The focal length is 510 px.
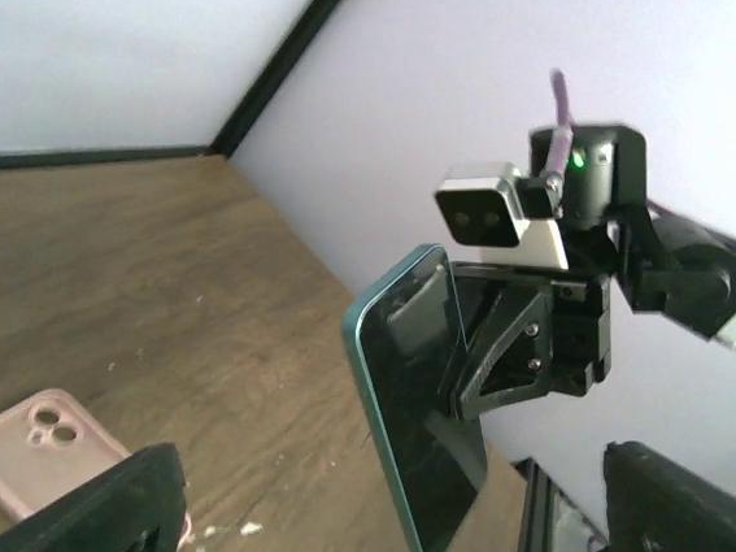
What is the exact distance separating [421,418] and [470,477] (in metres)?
0.066

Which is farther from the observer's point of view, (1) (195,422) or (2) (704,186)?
(2) (704,186)

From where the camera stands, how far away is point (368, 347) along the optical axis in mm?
193

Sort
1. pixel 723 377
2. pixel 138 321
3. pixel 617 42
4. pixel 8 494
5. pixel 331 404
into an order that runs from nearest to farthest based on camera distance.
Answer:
pixel 8 494 < pixel 138 321 < pixel 331 404 < pixel 617 42 < pixel 723 377

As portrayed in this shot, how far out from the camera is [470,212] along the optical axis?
0.276m

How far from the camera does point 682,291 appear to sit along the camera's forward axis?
1.038 feet

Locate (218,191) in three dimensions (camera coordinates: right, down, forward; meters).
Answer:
(-0.216, -0.122, 0.748)

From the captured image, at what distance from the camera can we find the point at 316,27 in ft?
2.518

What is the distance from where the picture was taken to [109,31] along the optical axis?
1.747 ft

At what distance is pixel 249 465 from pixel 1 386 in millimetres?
205

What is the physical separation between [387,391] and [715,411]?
726 millimetres

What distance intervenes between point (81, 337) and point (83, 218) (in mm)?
154

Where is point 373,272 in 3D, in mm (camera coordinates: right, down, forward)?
(9, -6, 843)

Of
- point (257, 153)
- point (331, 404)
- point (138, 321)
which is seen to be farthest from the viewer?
point (257, 153)

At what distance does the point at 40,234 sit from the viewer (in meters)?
0.490

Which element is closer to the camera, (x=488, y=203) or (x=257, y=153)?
(x=488, y=203)

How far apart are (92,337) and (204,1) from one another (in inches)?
15.80

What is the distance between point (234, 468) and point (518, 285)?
0.317 meters

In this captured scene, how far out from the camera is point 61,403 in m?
0.391

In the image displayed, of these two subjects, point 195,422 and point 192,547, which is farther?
point 195,422

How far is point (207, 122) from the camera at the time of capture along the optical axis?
808 millimetres

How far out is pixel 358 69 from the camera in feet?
2.536

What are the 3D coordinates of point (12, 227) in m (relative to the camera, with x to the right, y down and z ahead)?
(-0.325, -0.044, 0.474)
